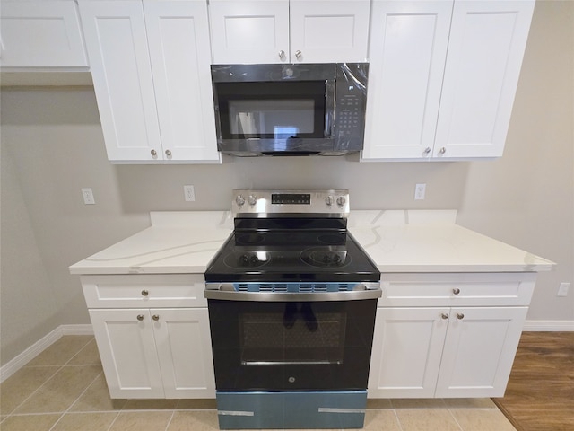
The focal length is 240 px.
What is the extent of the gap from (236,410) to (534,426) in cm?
164

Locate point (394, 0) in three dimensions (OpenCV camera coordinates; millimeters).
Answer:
(508, -1018, 1131)

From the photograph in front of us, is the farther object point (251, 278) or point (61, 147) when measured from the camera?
point (61, 147)

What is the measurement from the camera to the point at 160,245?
4.54 ft

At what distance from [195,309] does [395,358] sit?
1074mm

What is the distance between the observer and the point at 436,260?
3.77 feet

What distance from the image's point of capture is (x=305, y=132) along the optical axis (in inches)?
48.4

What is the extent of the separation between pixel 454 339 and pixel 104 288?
5.85ft

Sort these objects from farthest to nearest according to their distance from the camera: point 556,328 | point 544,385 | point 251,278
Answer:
point 556,328, point 544,385, point 251,278

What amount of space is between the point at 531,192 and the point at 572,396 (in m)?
1.29

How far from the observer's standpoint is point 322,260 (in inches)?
46.2

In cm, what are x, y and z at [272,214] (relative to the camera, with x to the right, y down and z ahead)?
(-10, -1, 157)

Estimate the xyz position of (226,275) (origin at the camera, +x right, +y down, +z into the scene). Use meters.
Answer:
(-0.27, 0.26, 1.06)

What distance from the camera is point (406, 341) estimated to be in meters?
1.24

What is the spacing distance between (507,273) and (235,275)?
1286 mm

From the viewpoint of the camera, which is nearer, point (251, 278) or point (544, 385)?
point (251, 278)

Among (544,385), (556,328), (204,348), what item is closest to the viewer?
(204,348)

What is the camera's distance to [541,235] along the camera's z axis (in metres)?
1.77

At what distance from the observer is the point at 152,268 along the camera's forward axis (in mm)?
1128

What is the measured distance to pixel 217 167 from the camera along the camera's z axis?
1.65 metres

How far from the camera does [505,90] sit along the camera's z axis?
1225 millimetres

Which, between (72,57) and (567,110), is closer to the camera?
(72,57)

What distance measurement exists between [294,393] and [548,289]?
2.15 metres
